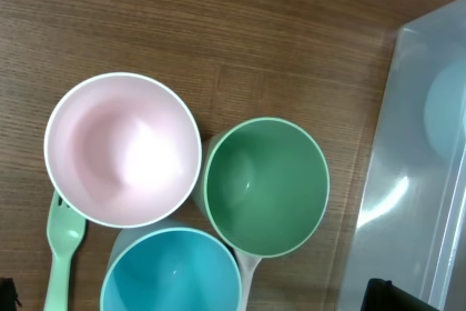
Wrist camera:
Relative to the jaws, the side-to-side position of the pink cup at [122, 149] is 48 millimetres left.
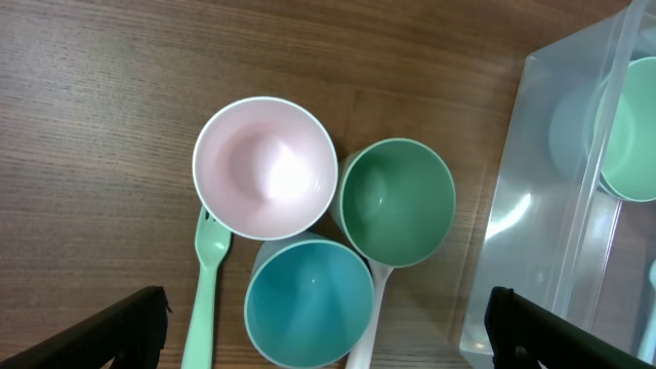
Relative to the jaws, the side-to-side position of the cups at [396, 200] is 54 millimetres right.
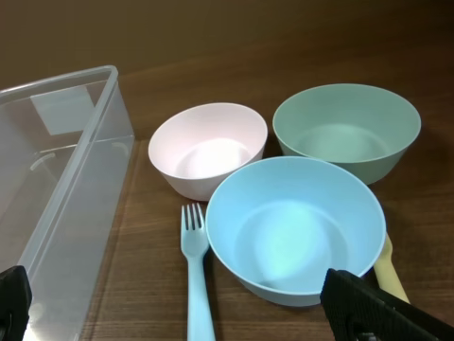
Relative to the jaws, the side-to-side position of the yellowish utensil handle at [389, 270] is 145 millimetres right.
